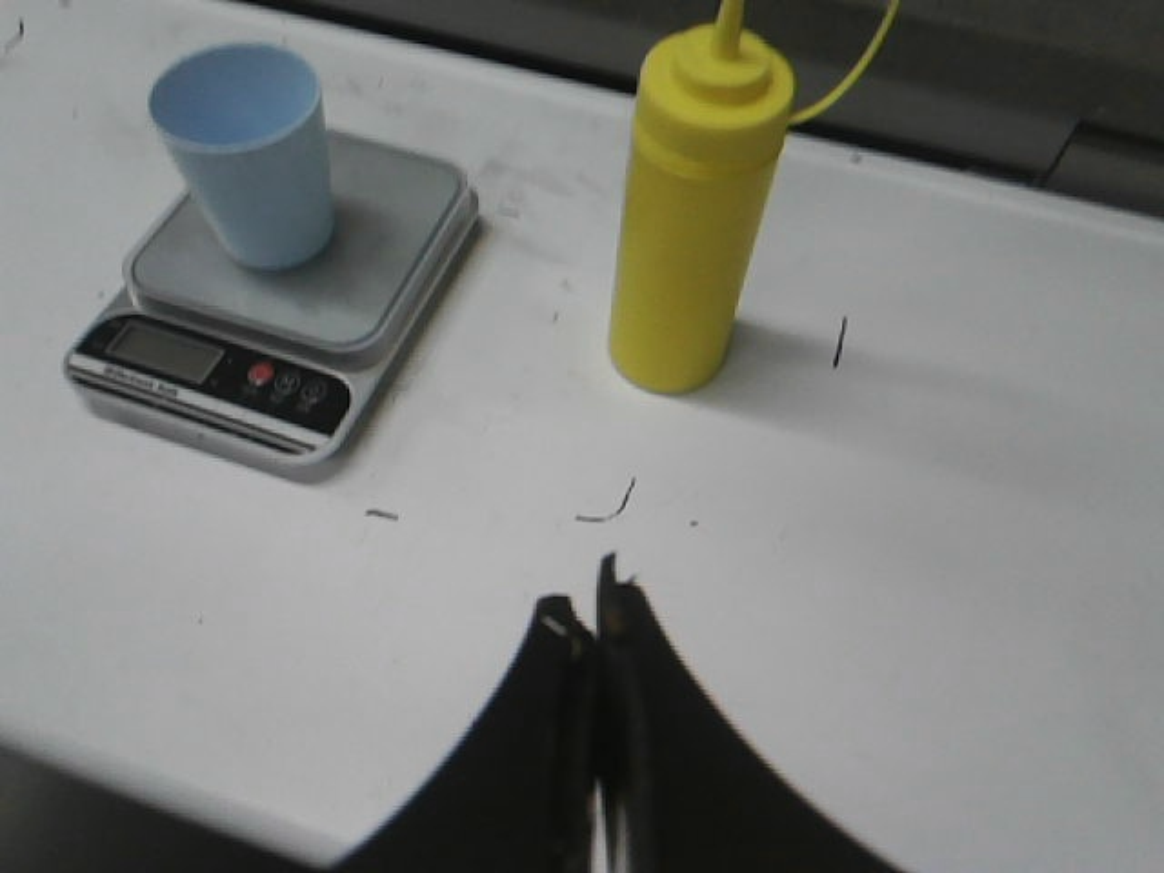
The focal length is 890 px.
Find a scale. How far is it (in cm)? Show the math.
Location: (257, 368)
Edges: (160, 220), (397, 363)
Apparent span = √((397 - 160)² + (363 - 220)²) = 277 px
Real span ≈ 15.0 cm
Distance = focal length · real span / apparent span = 890 · 15.0 / 277 = 48.2 cm
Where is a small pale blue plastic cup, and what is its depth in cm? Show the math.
Location: (237, 110)
Edges: (189, 188), (322, 121)
Apparent span = √((322 - 189)² + (188 - 121)²) = 149 px
Real span ≈ 6.8 cm
Distance = focal length · real span / apparent span = 890 · 6.8 / 149 = 40.6 cm
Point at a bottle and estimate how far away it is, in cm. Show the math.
Location: (713, 108)
Edges: (626, 184), (762, 206)
Apparent span = √((762 - 626)² + (206 - 184)²) = 138 px
Real span ≈ 5.7 cm
Distance = focal length · real span / apparent span = 890 · 5.7 / 138 = 36.8 cm
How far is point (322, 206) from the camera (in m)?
0.443
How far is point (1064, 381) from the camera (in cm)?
48.6
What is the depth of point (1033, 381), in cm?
48.5
